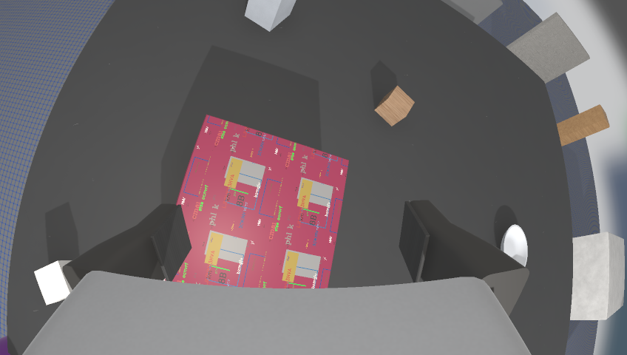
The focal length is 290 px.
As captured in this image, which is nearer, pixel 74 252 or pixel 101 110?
pixel 74 252

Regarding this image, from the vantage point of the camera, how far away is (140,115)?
0.26 m

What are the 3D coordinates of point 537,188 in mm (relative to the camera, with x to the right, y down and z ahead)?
(485, 25, 494)

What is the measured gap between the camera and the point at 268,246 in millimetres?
214

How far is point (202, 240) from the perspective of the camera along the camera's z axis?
197 millimetres

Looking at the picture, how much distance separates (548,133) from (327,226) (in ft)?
2.41

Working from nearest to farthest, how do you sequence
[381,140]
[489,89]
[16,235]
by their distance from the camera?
[16,235], [381,140], [489,89]

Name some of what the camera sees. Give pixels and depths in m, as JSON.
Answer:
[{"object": "block", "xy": [53, 282], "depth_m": 0.165}, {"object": "box", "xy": [259, 209], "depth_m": 0.219}, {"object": "cube", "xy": [395, 106], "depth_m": 0.340}, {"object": "bowl", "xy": [515, 244], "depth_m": 0.413}]

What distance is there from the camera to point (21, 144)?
2.436ft

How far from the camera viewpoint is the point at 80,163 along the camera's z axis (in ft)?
0.74

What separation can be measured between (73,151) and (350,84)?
0.34 metres

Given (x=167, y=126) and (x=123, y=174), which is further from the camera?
(x=167, y=126)

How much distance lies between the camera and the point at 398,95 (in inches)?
13.70

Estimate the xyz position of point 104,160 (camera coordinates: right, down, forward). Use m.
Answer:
(-0.209, -0.017, 0.236)

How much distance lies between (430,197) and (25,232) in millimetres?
487

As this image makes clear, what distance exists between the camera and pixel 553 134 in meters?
0.61

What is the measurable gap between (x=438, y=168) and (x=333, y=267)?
0.688ft

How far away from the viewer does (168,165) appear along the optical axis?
0.852 feet
